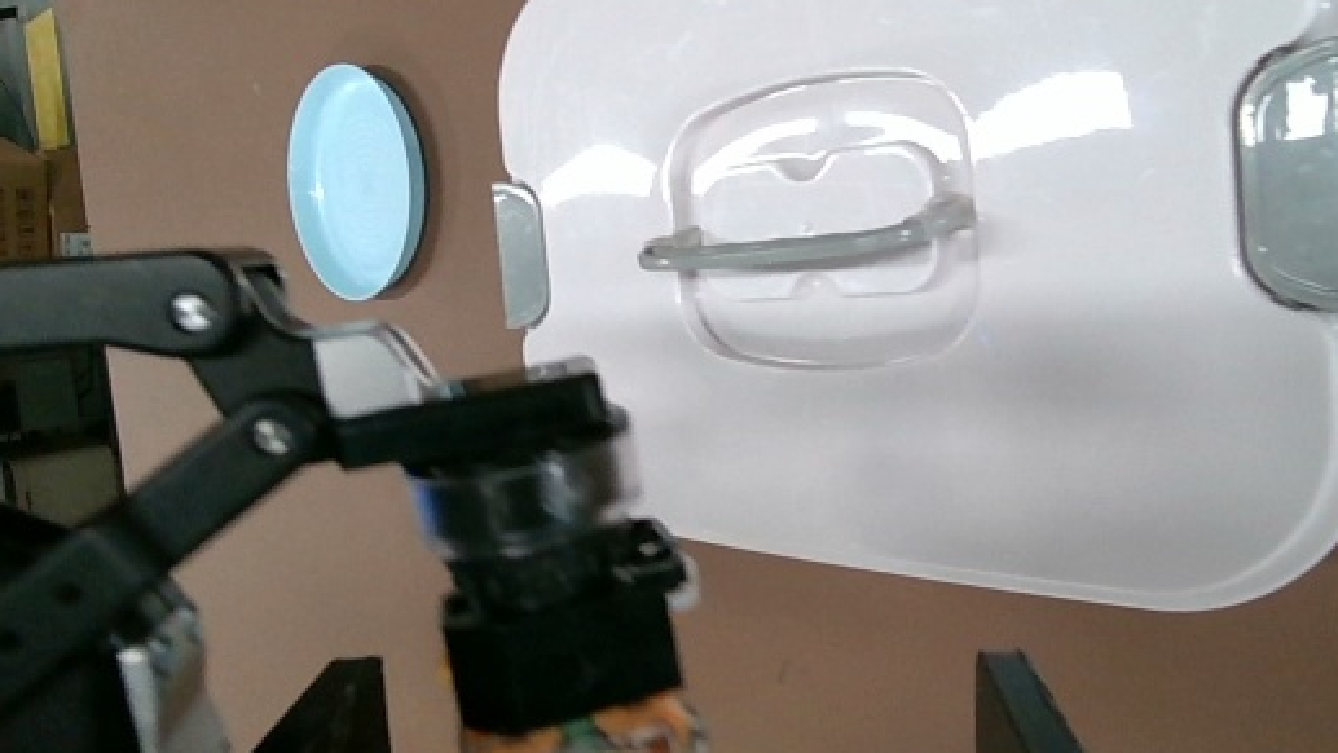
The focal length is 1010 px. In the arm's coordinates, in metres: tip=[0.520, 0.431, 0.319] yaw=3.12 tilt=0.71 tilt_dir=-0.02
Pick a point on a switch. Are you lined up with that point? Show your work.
Switch: at (560, 653)
Going straight down, the gripper lands at: (680, 671)
Error right in the picture ≈ -0.002 m
Error up in the picture ≈ 0.012 m
Picture right, in the arm's axes = (cos(yaw), sin(yaw)) = (cos(3.12), sin(3.12)) = (-1.000, 0.022)
Picture up, in the arm's axes = (-sin(yaw), cos(yaw)) = (-0.022, -1.000)
Move = error right × picture right + error up × picture up = -0.002 × (-1.000, 0.022) + 0.012 × (-0.022, -1.000) = (0.002, -0.012) m
Target = tip + move = (0.520, 0.431) + (0.002, -0.012) = (0.522, 0.419) m
Distance to move = √(0.002² + (-0.012)²) = 0.012 m
Lined up (within 0.02 m)? 0.012 < 0.02, so yes
